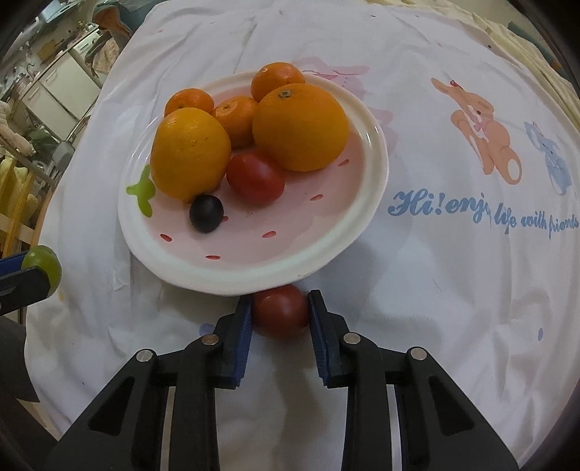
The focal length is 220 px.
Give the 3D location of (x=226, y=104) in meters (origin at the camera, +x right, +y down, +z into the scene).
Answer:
(-0.041, -0.104, 0.144)

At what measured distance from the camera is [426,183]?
0.410 feet

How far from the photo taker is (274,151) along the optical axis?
0.13 m

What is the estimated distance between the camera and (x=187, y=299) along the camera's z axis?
128 millimetres

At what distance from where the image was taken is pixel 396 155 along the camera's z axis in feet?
0.45

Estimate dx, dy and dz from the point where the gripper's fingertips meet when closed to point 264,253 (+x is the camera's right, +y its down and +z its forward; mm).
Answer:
(-11, -30, 2)

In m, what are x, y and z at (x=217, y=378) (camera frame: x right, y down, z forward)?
(-0.023, 0.049, 0.066)

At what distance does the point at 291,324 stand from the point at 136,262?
0.12 m

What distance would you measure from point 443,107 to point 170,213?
0.25 m

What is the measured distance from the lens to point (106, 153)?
0.17 m

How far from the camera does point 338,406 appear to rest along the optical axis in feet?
0.31

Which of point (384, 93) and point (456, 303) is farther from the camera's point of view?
point (384, 93)

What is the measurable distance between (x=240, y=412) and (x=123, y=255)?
0.451ft

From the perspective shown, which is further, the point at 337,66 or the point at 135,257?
the point at 337,66

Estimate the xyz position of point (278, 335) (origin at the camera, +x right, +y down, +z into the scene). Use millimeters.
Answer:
(-1, 47, 106)

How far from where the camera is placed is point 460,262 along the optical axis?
0.10m

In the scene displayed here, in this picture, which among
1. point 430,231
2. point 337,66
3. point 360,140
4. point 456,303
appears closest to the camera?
point 456,303

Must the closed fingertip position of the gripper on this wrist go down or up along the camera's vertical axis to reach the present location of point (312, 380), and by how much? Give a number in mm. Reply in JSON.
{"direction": "down", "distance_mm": 40}

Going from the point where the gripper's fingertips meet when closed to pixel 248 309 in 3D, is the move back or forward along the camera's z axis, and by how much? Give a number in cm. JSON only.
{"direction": "back", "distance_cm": 2.7}

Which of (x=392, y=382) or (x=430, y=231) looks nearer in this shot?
(x=392, y=382)

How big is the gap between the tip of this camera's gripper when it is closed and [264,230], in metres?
0.05

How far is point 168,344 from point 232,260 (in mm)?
69

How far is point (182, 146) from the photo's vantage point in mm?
112

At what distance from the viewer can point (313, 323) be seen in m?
0.10

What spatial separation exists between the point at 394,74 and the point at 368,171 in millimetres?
151

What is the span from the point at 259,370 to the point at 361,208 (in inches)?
4.23

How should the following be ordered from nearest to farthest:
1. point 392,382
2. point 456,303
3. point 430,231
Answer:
point 392,382, point 456,303, point 430,231
